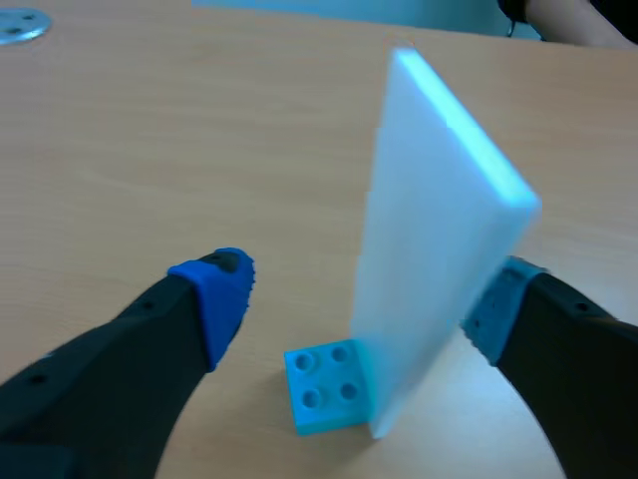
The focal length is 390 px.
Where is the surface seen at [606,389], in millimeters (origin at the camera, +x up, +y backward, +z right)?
(-28, -76, 56)

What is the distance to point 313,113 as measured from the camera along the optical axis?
316mm

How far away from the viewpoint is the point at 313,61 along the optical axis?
36.5 centimetres

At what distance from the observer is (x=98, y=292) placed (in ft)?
0.69

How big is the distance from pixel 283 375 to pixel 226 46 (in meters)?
0.33

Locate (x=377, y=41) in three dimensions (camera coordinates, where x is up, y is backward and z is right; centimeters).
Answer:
(20.9, -39.5, 5.5)

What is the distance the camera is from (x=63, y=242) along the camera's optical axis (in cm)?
23.0

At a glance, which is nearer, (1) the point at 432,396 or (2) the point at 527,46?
(1) the point at 432,396

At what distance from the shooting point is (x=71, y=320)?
20.0 centimetres

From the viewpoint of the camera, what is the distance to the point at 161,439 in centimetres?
9.4

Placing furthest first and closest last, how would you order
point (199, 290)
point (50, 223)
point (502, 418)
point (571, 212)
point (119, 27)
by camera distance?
point (119, 27) → point (571, 212) → point (50, 223) → point (502, 418) → point (199, 290)

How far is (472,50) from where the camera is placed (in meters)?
0.39

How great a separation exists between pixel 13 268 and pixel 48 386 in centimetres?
20.0

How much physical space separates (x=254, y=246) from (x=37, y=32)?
34.1 cm

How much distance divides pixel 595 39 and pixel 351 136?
543 mm

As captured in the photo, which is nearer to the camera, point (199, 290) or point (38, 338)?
point (199, 290)

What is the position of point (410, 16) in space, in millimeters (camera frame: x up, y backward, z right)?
(475, -798, 180)

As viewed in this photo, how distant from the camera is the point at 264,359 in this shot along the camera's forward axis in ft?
0.63

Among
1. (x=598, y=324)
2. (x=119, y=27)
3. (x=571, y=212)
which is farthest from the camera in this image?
(x=119, y=27)

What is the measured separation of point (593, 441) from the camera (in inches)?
3.18

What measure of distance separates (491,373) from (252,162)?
0.659 feet

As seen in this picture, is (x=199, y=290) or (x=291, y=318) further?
(x=291, y=318)

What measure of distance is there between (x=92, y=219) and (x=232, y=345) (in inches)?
5.01
